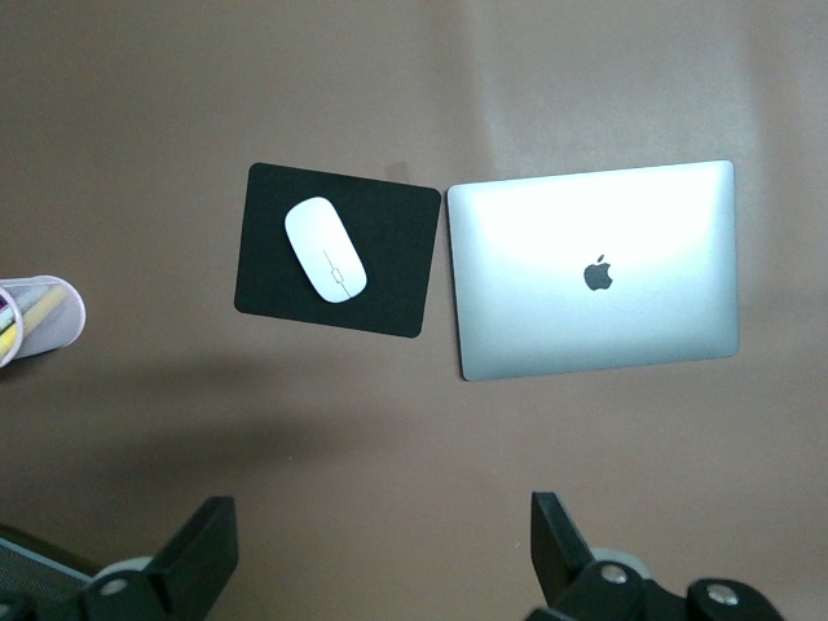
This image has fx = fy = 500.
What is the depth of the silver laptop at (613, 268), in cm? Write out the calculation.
Real size: about 30.3 cm
Edges: (454, 283), (735, 258)
Size in the image = sqrt((735 - 454)^2 + (283 - 258)^2) = 282 px
Distance = focal length * real size / size in the image = 500 * 30.3 / 282 = 53.7 cm
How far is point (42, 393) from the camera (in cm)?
55.9
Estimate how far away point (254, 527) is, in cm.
57.5
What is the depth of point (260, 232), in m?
0.538
